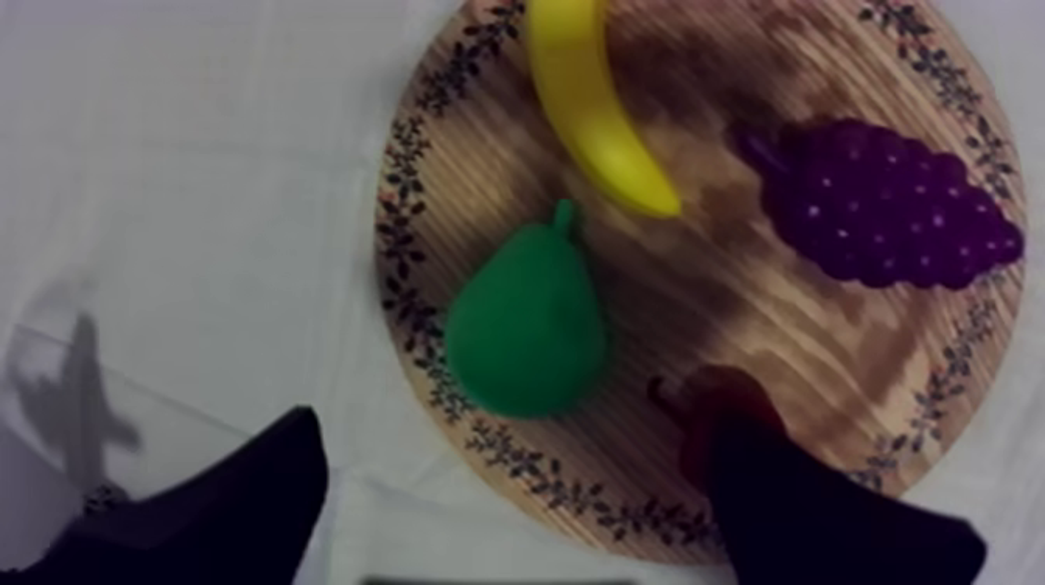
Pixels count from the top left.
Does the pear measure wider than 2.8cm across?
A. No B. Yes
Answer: B.
